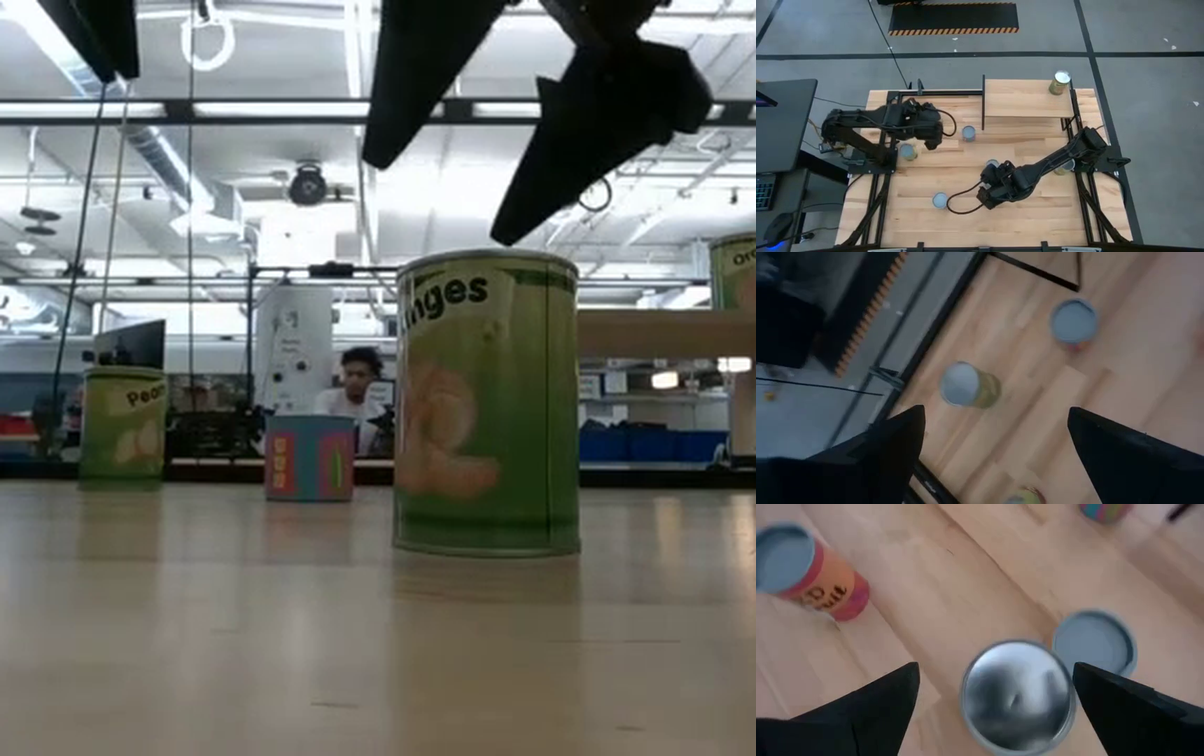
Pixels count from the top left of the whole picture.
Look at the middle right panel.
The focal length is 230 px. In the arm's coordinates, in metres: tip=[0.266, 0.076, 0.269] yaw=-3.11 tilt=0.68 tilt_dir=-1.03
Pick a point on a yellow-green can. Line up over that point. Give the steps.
Yellow-green can: pixel (965, 386)
Going straight down, the gripper lands at: (1054, 429)
Error right in the picture ≈ -0.110 m
Error up in the picture ≈ 0.062 m
Picture right, in the arm's axes = (cos(yaw), sin(yaw)) = (cos(-3.11), sin(-3.11)) = (-1.000, -0.032)
Picture up, in the arm's axes = (-sin(yaw), cos(yaw)) = (0.032, -1.000)
Move = error right × picture right + error up × picture up = -0.110 × (-1.000, -0.032) + 0.062 × (0.032, -1.000) = (0.112, -0.058) m
Goal = tip + move = (0.266, 0.076) + (0.112, -0.058) = (0.378, 0.018) m
Distance to move = √(0.112² + (-0.058)²) = 0.126 m
Already lined up (within 0.02 m)? 0.126 ≥ 0.02, so no
